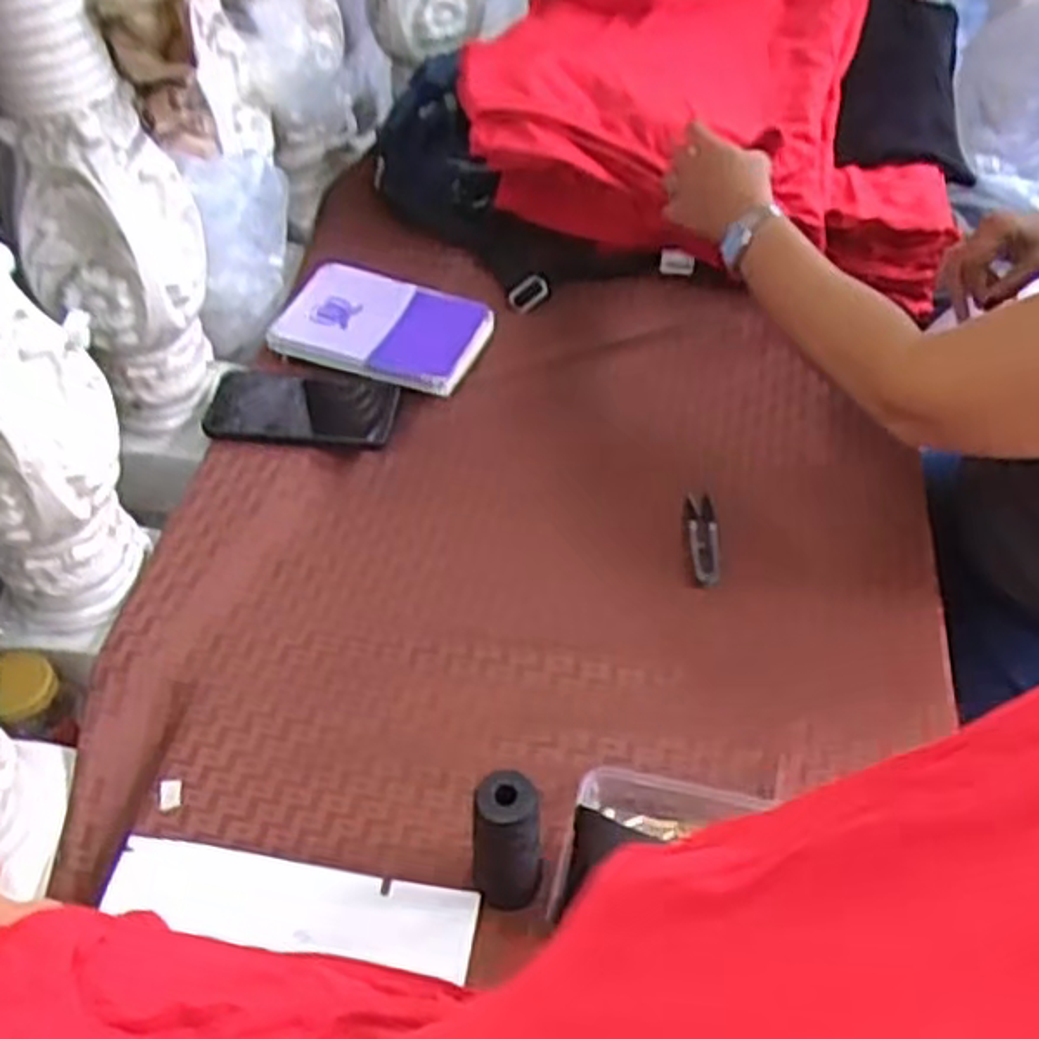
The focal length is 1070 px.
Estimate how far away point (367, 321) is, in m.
0.983
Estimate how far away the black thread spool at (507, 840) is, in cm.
63.6
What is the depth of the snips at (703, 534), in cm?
86.8
